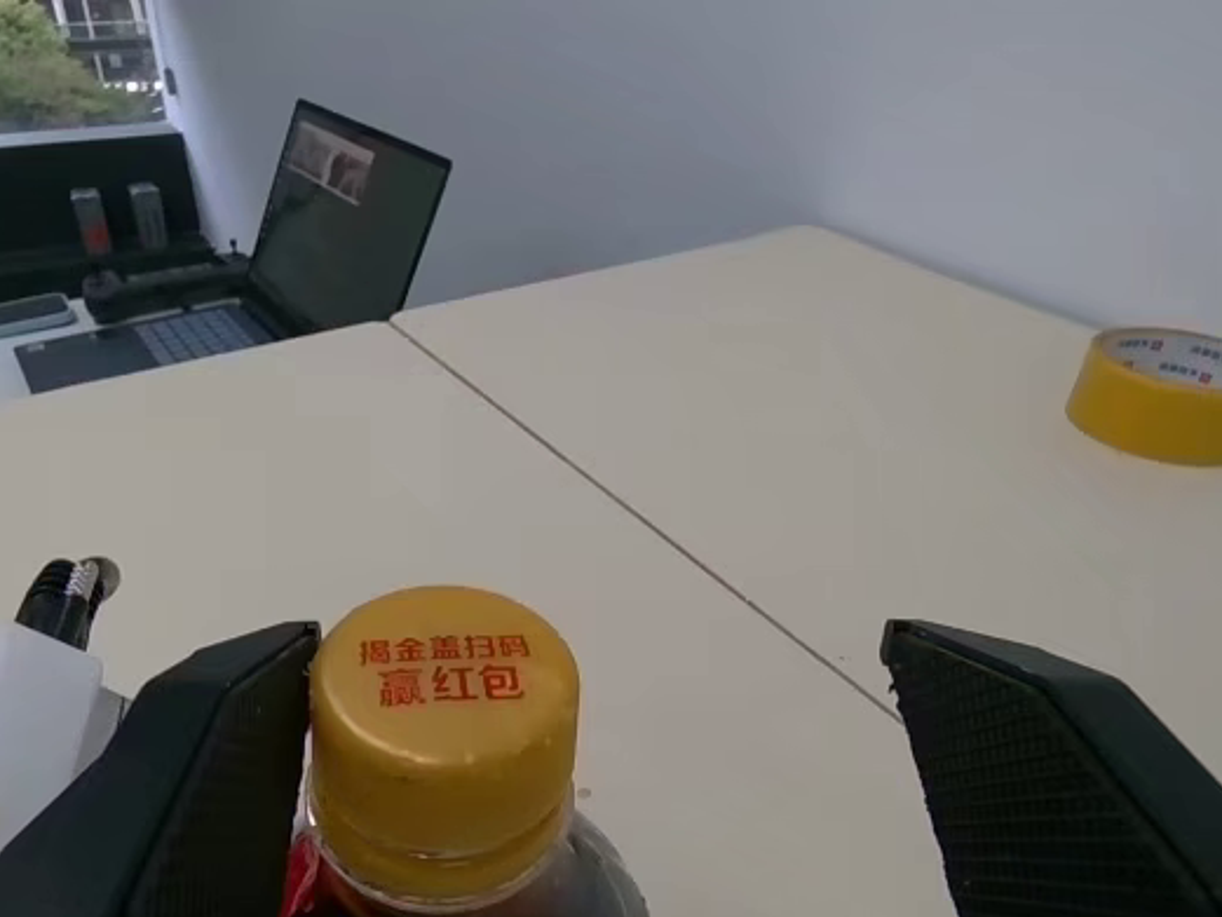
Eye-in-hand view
### Quick check: width of the yellow cap at x=444, y=690?
about 2.6 centimetres

### Estimate the real-world distance between the laptop at x=357, y=193 and the yellow cap at x=444, y=690.
about 86.5 centimetres

### Please tell me the depth of the yellow cap at x=444, y=690 as seen from the camera.
about 9.1 centimetres

